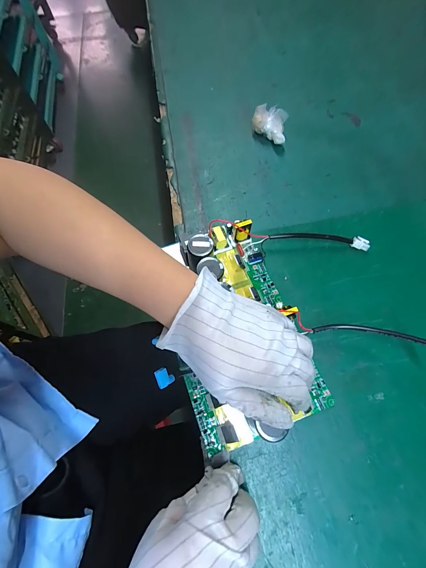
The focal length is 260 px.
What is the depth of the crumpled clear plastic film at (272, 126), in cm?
42.7
